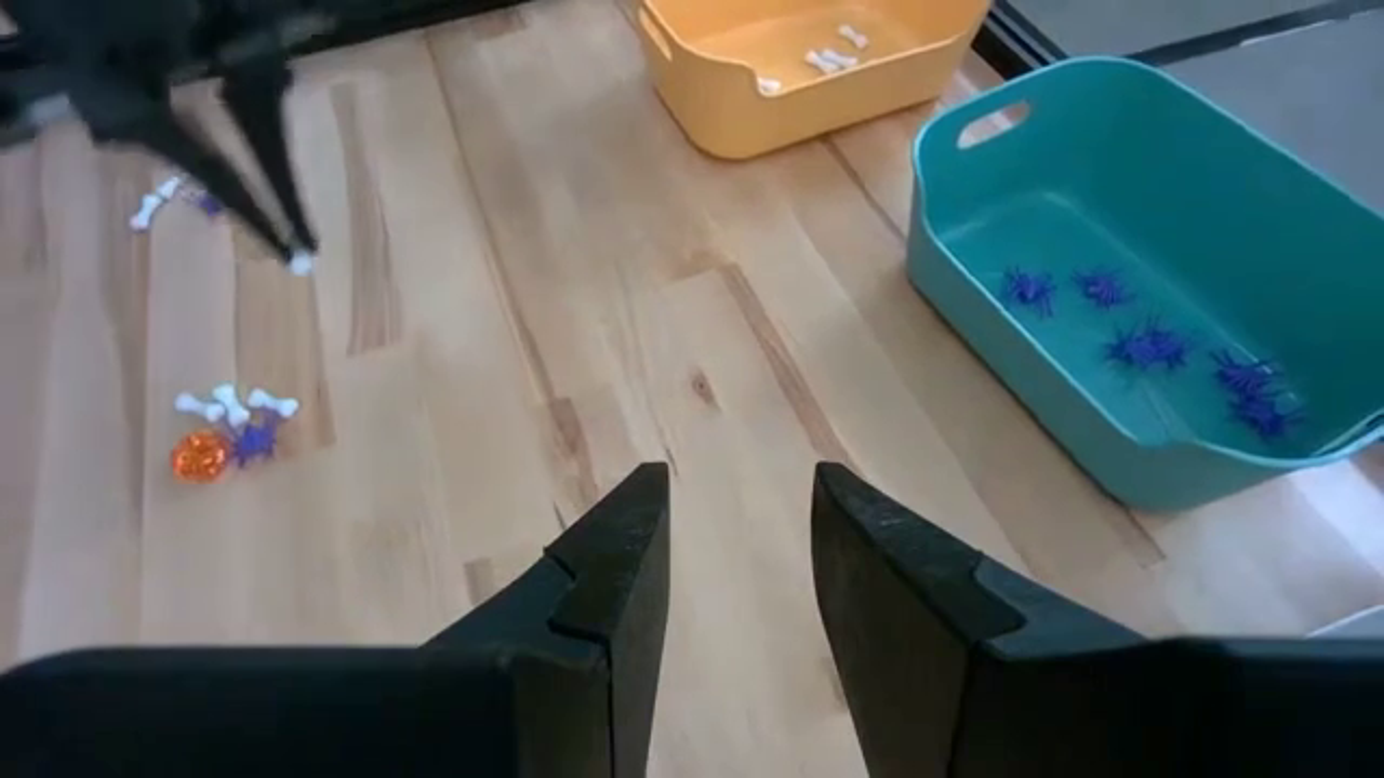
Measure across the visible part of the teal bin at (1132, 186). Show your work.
Real span ≈ 15.5 cm
Opposite edges: (1023, 400), (1288, 154)
Span in pixels = √((1288 - 1023)² + (400 - 154)²) = 362 px
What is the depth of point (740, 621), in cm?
28.2
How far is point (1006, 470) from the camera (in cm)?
31.3
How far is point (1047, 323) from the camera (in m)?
0.350
